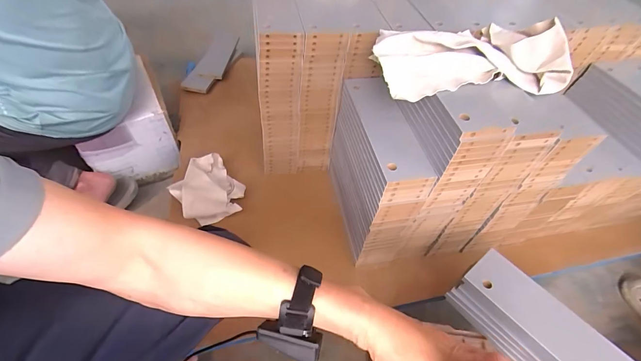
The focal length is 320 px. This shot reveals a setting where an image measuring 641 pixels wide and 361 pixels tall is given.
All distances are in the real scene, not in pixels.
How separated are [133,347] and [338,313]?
23.6 cm

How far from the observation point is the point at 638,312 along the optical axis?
749mm

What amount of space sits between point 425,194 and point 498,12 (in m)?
0.74

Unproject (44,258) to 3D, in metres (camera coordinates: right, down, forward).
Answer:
(-0.194, 0.055, 0.223)

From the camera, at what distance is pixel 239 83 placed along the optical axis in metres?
0.99

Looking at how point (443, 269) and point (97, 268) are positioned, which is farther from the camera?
point (443, 269)

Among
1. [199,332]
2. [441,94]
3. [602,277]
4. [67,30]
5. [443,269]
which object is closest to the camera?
[199,332]

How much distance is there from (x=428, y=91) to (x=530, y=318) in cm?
35.7

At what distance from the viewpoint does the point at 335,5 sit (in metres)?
0.75

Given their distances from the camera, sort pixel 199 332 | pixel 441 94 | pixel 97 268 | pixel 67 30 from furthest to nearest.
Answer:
pixel 67 30 → pixel 441 94 → pixel 199 332 → pixel 97 268

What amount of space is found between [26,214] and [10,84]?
20.33 inches

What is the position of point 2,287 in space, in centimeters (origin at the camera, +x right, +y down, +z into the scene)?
(-35.0, 11.8, 34.9)

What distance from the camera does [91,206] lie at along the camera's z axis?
262mm

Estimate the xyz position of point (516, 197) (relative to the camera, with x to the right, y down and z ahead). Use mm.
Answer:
(347, 30, 560)

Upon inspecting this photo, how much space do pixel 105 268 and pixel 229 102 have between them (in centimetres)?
74.4

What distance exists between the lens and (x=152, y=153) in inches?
34.82

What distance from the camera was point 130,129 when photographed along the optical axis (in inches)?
31.33

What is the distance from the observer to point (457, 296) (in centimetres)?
51.3

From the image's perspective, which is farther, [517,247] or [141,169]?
[141,169]

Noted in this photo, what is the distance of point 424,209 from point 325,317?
0.30 m

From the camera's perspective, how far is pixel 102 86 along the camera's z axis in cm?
63.8

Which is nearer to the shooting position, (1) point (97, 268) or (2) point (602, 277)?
(1) point (97, 268)

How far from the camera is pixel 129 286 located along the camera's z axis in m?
0.29
